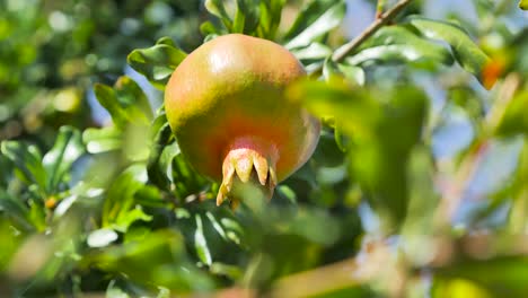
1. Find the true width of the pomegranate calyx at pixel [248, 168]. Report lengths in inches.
To grasp the pomegranate calyx at pixel [248, 168], the gripper must open about 1.2 inches.
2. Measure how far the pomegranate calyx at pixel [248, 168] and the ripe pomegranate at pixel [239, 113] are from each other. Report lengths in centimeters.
Measured point to point, the pomegranate calyx at pixel [248, 168] and the ripe pomegranate at pixel [239, 113] are 3.0 centimeters apart.
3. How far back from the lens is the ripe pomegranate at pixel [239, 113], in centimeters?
The range from the camera to the ripe pomegranate at pixel [239, 113] is 59.3 centimeters.
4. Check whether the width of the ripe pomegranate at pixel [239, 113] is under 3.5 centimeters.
no
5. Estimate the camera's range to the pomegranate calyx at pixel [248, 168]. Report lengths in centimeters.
Relative to the camera, the pomegranate calyx at pixel [248, 168] sits at a depth of 60.6 centimeters.
